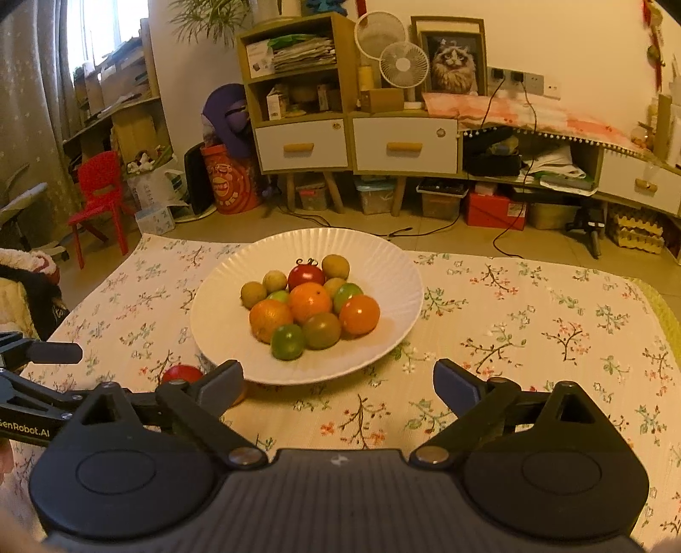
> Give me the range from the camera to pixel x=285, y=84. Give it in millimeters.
That's 1058mm.
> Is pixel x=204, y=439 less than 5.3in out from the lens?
yep
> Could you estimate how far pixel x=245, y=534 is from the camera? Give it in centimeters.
Depth: 3.4cm.
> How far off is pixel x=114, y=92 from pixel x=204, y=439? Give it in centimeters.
It's about 242.3cm.
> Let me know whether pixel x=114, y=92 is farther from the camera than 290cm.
nope
